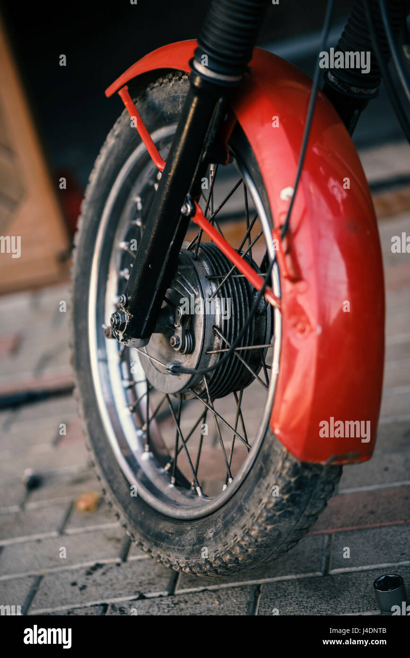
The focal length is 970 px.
The width of the wheel hub is 7.1 inches.
To fit around the front fork at x=167, y=214, the fingers should spread 1.8 inches.
The span of the gray paving stone at x=274, y=569 along its longest direction is 7.8 inches.
